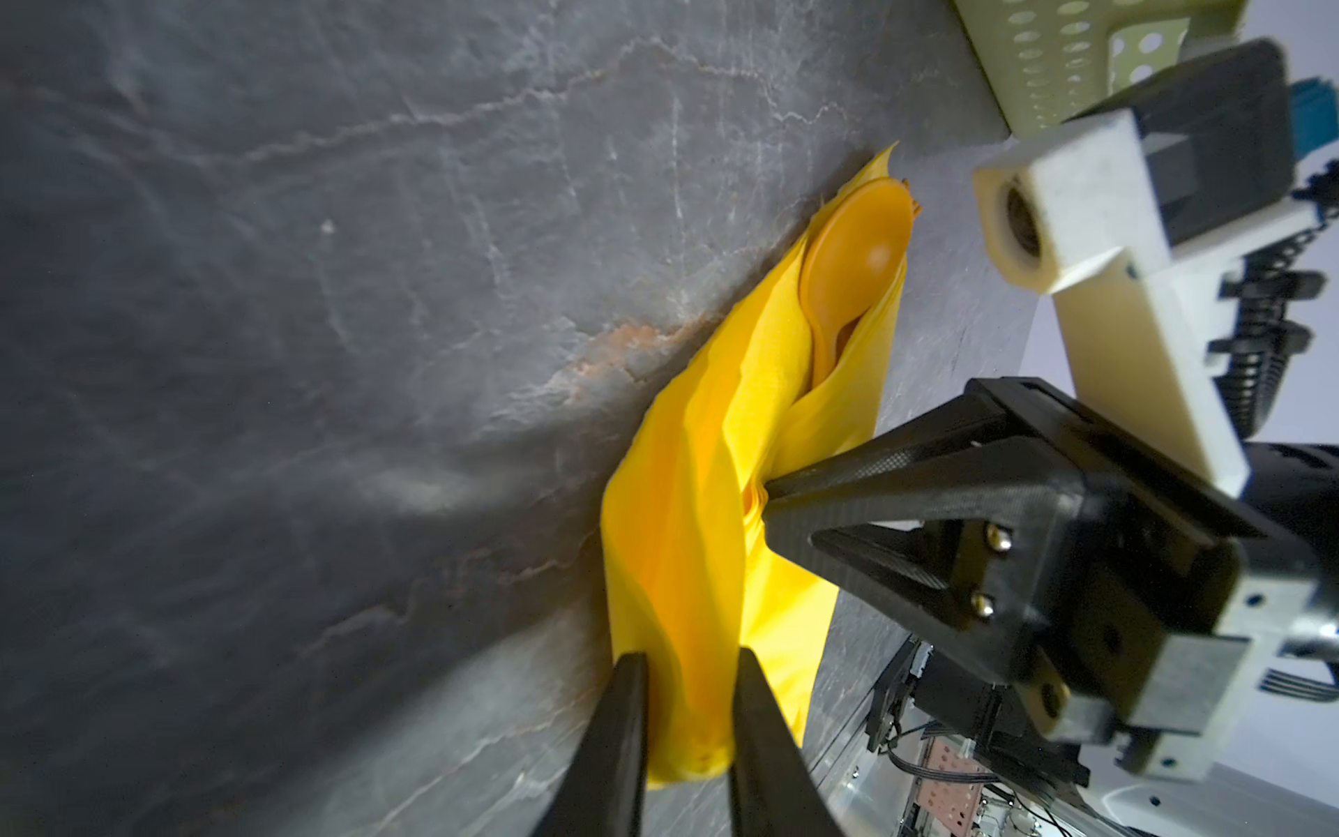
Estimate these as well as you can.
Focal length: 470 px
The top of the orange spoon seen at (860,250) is 0.019 m above the tabletop.
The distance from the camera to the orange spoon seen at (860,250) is 0.148 m.
